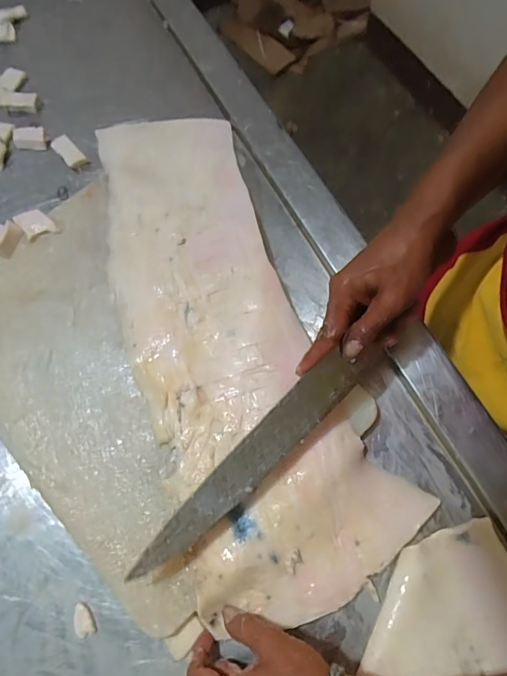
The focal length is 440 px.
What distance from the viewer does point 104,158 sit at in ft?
1.89

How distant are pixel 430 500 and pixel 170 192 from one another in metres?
0.44

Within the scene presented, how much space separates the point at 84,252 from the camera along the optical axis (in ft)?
1.67

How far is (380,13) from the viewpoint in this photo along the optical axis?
152.6 centimetres

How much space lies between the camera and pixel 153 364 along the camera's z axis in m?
0.45

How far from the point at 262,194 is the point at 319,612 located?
1.479ft

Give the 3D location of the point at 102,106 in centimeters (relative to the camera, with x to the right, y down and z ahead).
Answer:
(-21.1, -32.3, 61.3)

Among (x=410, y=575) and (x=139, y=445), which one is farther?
(x=139, y=445)

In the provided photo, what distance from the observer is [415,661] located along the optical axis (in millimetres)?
357

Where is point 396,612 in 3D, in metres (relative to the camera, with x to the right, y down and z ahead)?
(0.121, 0.232, 0.371)

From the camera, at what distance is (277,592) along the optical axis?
1.290 feet

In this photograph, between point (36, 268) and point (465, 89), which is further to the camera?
point (465, 89)

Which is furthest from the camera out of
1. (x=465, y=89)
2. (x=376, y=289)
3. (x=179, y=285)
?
(x=465, y=89)

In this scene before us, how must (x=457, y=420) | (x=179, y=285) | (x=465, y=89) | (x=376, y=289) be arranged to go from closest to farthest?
(x=376, y=289) < (x=457, y=420) < (x=179, y=285) < (x=465, y=89)

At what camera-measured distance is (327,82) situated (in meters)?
1.58

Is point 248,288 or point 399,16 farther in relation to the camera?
point 399,16

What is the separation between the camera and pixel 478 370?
1.614 ft

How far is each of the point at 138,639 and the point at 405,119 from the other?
165.2 cm

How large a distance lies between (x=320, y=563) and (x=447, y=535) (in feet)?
0.38

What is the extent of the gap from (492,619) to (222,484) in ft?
0.84

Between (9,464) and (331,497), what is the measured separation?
0.32 meters

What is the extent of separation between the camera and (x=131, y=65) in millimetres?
648

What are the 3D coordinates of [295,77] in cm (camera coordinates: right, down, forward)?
(15.5, -95.3, 160.6)
